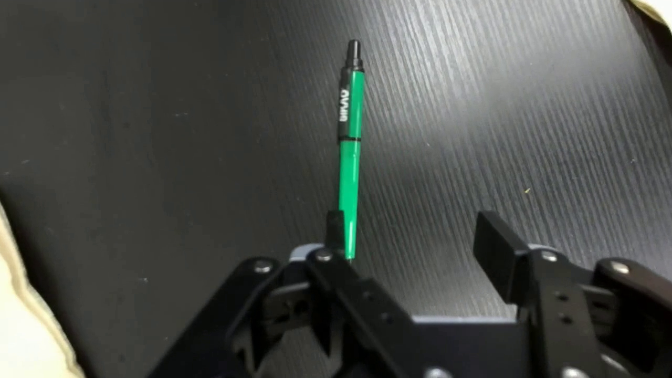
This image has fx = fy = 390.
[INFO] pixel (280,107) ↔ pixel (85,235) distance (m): 0.14
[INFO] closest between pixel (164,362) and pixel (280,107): pixel (164,362)
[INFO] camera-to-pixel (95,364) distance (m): 0.24
